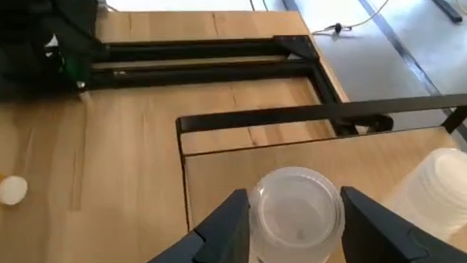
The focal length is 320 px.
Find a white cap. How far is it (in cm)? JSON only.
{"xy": [12, 189], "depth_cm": 29.8}
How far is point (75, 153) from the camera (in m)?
0.347
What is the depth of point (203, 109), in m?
0.418
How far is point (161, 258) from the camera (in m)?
0.061
